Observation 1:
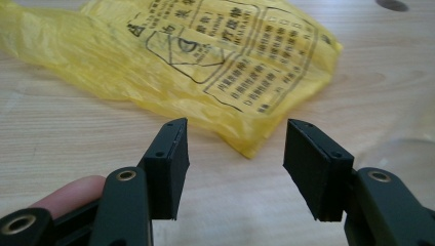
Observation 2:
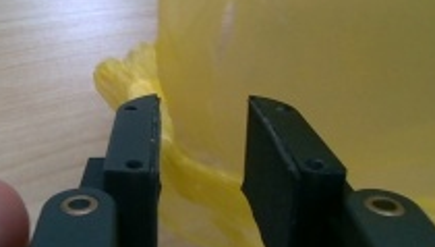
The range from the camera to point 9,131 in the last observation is 6.5 inches.
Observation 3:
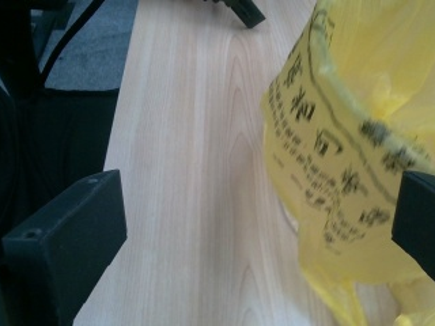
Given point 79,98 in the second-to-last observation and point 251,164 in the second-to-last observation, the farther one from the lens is point 79,98 in the second-to-last observation.
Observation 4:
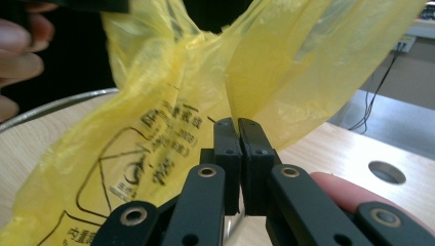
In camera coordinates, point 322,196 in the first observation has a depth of 2.9 inches.
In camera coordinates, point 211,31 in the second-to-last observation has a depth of 14.5 inches.
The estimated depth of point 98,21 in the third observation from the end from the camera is 8.5 inches.
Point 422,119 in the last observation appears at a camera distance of 70.2 inches.
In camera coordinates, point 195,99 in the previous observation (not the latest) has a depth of 12.5 inches.
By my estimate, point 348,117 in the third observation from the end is 8.1 inches from the camera.
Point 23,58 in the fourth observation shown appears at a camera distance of 6.1 inches.
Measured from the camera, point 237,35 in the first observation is 8.6 inches away.
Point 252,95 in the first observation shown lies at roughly 7.3 inches from the camera.
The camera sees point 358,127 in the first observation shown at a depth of 7.2 inches.
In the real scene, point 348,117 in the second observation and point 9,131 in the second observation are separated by 5.6 inches, point to point.
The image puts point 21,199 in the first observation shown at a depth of 5.1 inches.
